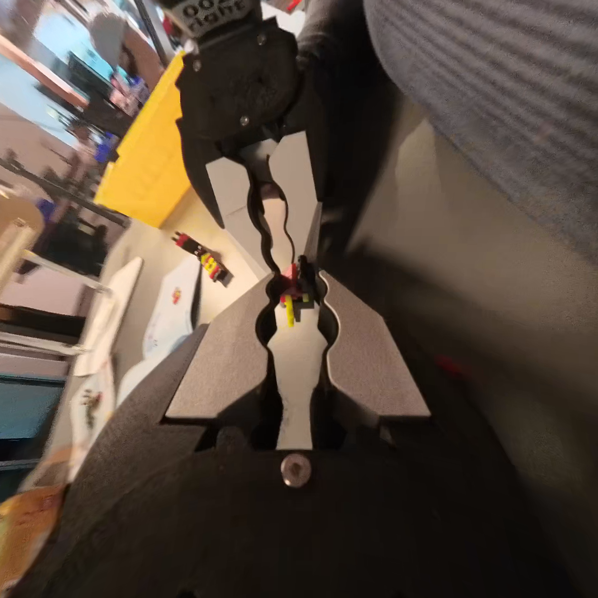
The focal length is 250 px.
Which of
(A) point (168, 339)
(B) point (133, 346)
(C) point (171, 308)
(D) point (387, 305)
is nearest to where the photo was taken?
(D) point (387, 305)

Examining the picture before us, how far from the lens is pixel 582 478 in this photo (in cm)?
8.0

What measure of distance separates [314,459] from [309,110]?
0.169 metres

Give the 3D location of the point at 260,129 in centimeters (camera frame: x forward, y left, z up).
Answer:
(15.0, 2.3, 10.2)

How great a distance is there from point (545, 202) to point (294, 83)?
0.134 m

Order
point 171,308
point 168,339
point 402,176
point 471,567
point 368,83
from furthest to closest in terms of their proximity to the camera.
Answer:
point 171,308 → point 168,339 → point 368,83 → point 402,176 → point 471,567

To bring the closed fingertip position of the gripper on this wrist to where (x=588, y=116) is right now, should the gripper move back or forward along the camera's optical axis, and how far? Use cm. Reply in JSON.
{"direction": "back", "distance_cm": 9.8}

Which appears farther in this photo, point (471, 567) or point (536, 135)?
point (536, 135)

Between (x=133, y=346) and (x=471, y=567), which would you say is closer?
(x=471, y=567)

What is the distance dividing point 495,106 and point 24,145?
641.7 centimetres

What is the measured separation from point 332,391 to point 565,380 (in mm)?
89

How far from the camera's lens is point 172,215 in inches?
18.93

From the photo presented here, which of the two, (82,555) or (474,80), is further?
(474,80)

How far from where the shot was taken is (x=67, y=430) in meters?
0.411

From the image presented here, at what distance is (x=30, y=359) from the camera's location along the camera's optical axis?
325.6 centimetres

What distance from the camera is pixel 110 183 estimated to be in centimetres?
41.6

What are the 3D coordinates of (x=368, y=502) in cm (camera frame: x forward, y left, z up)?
(4.6, -1.3, -3.7)

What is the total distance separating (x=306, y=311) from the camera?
18.1cm

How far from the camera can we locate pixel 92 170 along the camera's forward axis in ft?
8.047

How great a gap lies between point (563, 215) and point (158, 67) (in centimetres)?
204.5

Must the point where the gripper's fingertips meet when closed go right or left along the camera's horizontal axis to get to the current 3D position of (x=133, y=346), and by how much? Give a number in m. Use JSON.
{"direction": "left", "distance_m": 0.239}

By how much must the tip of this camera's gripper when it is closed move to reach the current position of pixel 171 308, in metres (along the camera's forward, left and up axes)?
(0.165, 0.161, -0.027)

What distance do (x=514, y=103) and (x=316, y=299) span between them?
9.9 cm

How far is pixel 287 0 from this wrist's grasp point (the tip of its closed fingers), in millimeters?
802

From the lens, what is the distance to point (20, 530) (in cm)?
27.4

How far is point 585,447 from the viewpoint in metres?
0.082

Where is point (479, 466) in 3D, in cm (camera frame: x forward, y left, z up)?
(5.4, -3.9, -3.6)
